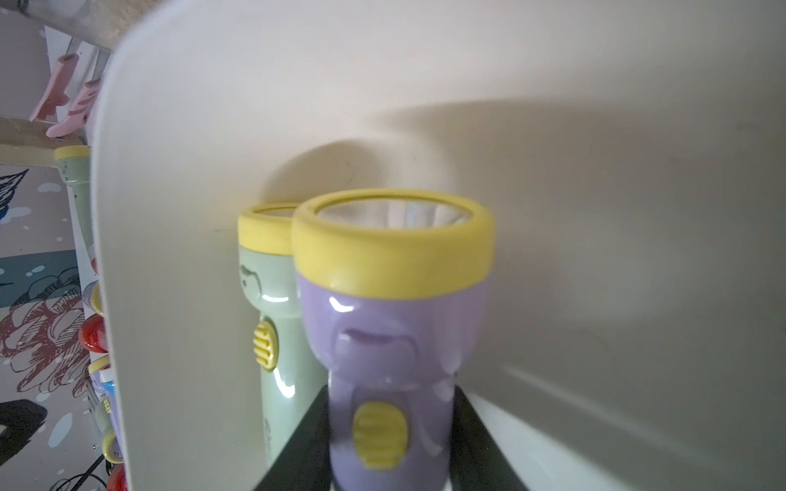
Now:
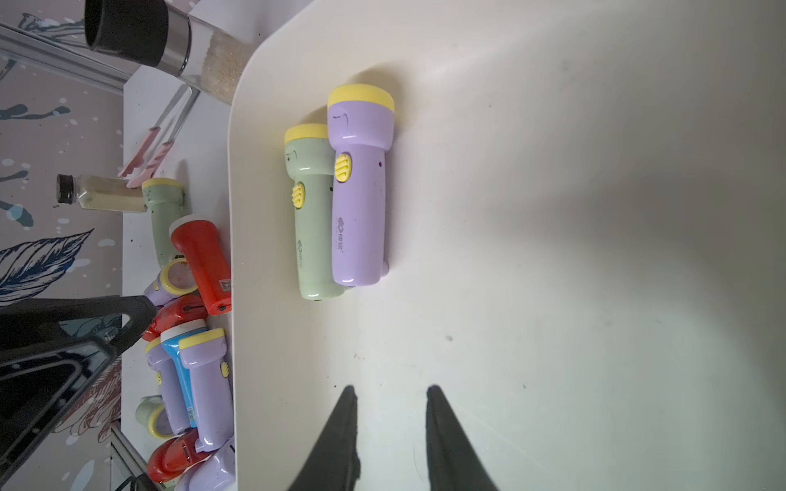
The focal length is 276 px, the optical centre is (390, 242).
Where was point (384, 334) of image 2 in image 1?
out of view
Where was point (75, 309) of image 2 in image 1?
moved
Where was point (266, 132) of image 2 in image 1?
[199, 207]
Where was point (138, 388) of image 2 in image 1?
hidden
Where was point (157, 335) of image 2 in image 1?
[104, 350]
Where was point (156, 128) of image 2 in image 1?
[71, 57]
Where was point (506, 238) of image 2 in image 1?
out of view
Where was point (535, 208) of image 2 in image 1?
out of view
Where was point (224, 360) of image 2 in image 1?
hidden
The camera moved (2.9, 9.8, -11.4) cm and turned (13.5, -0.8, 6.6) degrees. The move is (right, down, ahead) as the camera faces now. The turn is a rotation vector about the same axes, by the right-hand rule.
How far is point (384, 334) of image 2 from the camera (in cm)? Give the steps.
In image 1: out of view, so can't triangulate
Estimated depth ≈ 20.9 cm
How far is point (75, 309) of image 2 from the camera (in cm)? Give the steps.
In image 1: it moved, so can't triangulate
Estimated depth ≈ 17.1 cm
